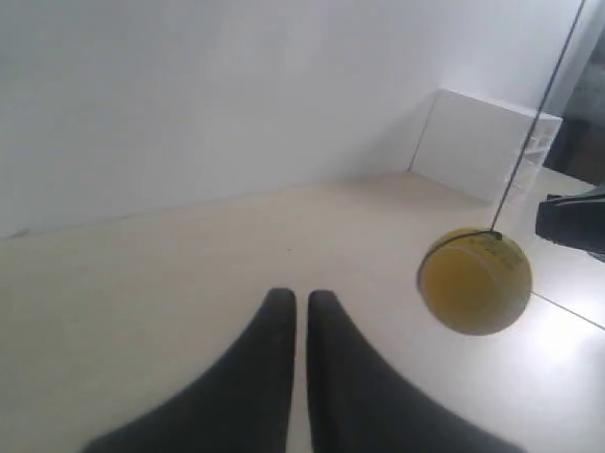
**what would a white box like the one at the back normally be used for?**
storing things

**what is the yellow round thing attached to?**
a thin dark cord

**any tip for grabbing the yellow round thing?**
let it stay still, then grip gently

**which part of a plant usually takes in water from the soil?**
the roots

**Camera-to-white box at <488, 138> range, in millimetres? Roughly is fine.**
1226 mm

**Tell which is farther away: the surface at <460, 191> or the surface at <570, 408>.**
The surface at <460, 191>

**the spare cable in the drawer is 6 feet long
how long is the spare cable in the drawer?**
the spare cable is 6 feet long.

